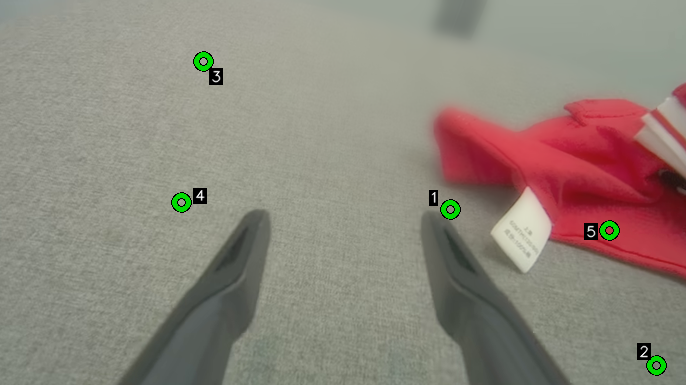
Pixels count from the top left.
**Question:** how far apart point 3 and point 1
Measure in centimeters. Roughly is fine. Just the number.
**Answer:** 19

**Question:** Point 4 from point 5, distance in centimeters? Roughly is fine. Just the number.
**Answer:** 22

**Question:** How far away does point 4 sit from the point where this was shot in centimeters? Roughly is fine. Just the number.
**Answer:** 17

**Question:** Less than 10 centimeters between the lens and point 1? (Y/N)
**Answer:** N

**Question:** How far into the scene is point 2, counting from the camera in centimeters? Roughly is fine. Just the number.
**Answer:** 16

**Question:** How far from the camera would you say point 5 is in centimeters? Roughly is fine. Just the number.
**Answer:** 20

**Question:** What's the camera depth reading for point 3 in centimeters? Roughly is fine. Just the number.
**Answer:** 26

